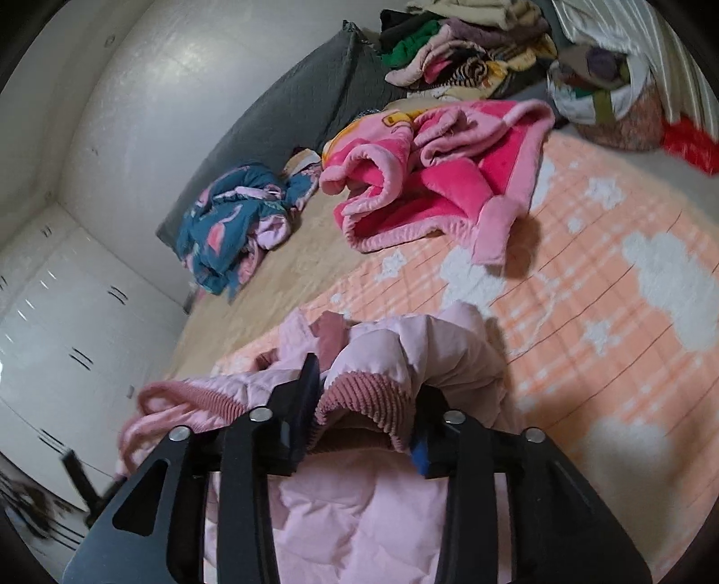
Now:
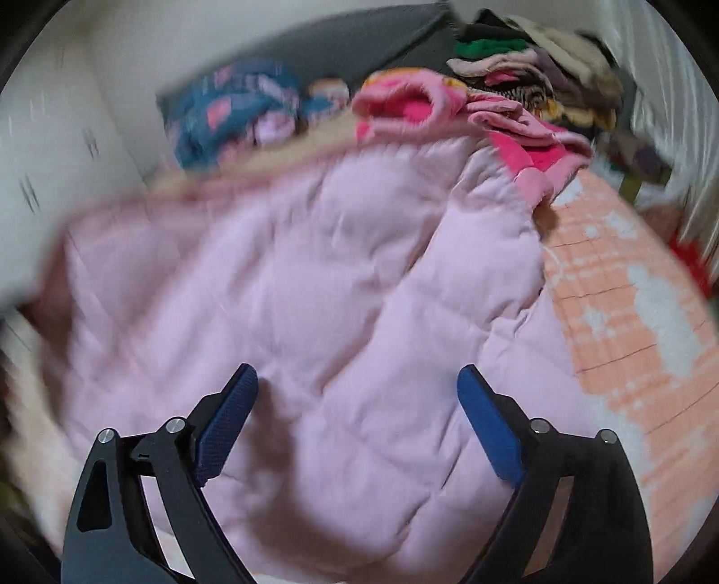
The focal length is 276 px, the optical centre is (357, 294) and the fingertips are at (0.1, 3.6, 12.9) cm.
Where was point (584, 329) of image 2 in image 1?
[587, 352]
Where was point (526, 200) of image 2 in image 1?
[491, 258]
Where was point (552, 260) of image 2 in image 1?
[543, 285]
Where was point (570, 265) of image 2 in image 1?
[561, 281]
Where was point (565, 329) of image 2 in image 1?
[566, 363]
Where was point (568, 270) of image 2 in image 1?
[560, 288]
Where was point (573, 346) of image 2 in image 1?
[576, 378]
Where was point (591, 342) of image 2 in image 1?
[595, 363]
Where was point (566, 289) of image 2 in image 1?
[562, 312]
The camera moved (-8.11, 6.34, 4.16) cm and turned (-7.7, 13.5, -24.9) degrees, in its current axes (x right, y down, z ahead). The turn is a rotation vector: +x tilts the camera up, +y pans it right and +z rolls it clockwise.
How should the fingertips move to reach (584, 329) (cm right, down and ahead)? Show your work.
In image 1: (587, 352)
Lens distortion: too large to triangulate
Estimated depth ≈ 18.1 cm
Right of the camera ≈ 20.1 cm
Down from the camera ≈ 3.1 cm
Offset = (right, down, depth) − fingertips = (20.1, 3.1, 18.1) − (0.1, 3.6, 12.9) = (20.0, -0.5, 5.2) cm
Between the fingers? no
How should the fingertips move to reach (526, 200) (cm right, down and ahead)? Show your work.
In image 1: (491, 258)
Lens distortion: too large to triangulate
Estimated depth ≈ 23.6 cm
Right of the camera ≈ 17.6 cm
Down from the camera ≈ -9.8 cm
Offset = (right, down, depth) − fingertips = (17.6, -9.8, 23.6) − (0.1, 3.6, 12.9) = (17.5, -13.4, 10.7) cm
Between the fingers? no
